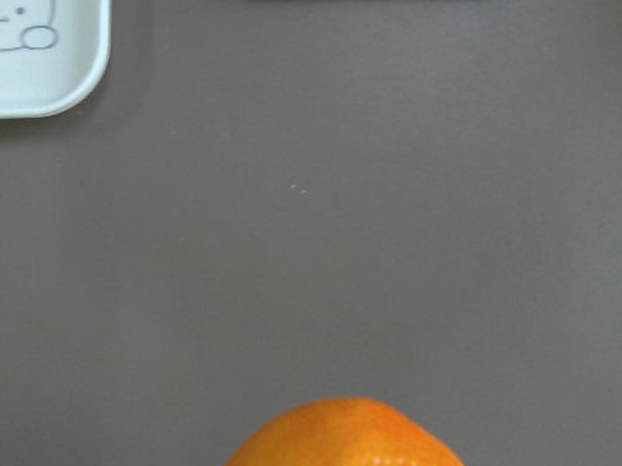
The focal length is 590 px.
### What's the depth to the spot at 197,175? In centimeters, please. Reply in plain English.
The spot at 197,175 appears at a camera distance of 27.0 centimeters.

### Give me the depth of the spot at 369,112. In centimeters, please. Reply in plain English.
Looking through the camera, the spot at 369,112 is about 26.6 centimeters away.

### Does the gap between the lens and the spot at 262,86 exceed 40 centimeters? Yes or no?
no

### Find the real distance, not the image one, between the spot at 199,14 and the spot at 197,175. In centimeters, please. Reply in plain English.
The estimated distance from the spot at 197,175 to the spot at 199,14 is 7.8 centimeters.

